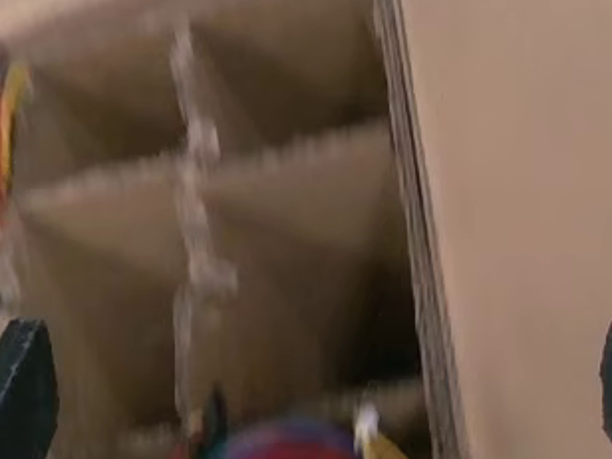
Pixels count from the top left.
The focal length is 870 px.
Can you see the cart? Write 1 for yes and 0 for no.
0

